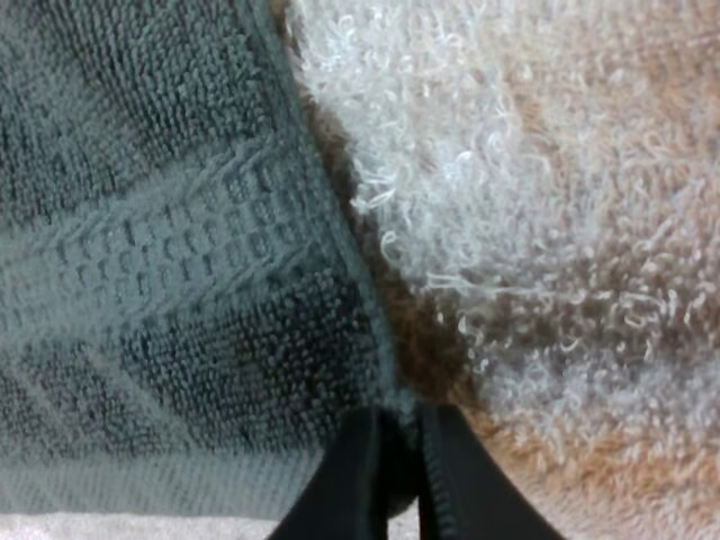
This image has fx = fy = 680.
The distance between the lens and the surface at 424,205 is 5.1 in.
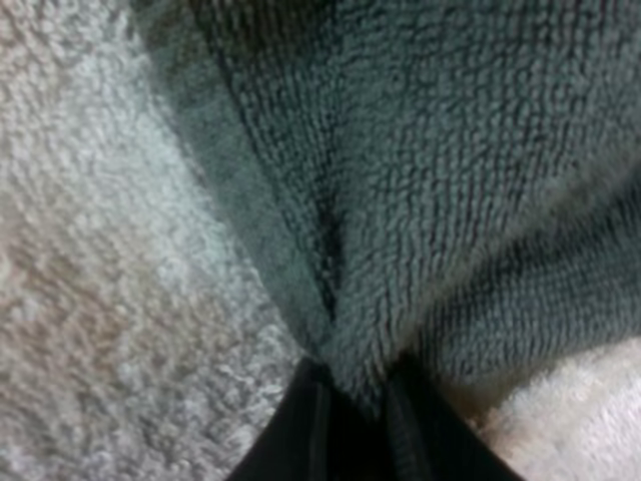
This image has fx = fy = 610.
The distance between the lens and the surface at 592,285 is 4.6 in.
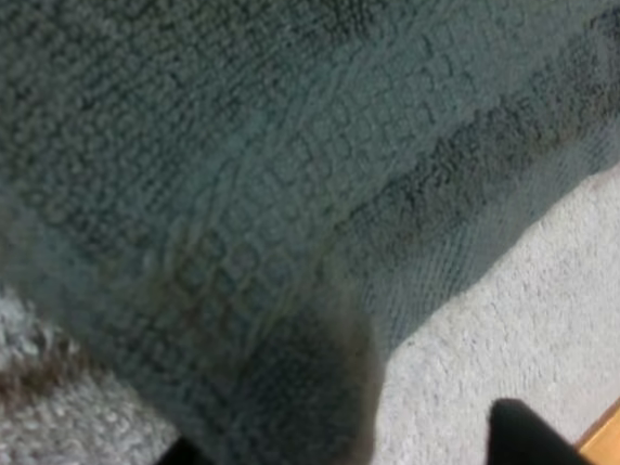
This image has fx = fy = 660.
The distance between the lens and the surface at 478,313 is 6.9 in.
